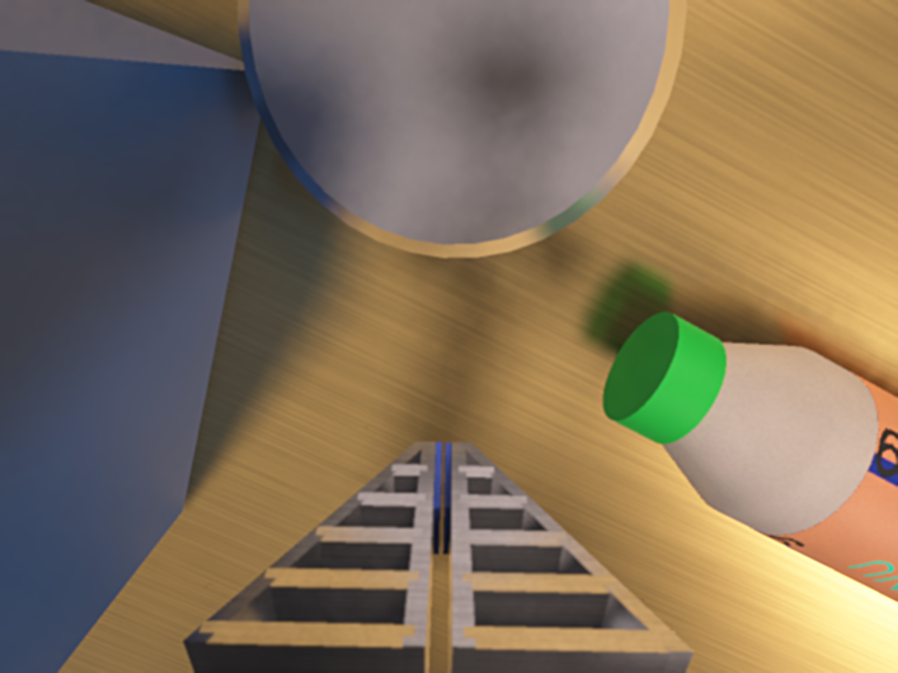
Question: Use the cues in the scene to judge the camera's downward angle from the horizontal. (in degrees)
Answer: 66

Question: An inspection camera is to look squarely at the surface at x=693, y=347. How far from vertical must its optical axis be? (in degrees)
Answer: 58

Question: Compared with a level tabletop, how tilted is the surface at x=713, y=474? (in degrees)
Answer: 41

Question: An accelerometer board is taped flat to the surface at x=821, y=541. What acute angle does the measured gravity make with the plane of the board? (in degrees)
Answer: 63

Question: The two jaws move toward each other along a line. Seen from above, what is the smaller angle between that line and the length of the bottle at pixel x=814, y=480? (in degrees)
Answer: 26

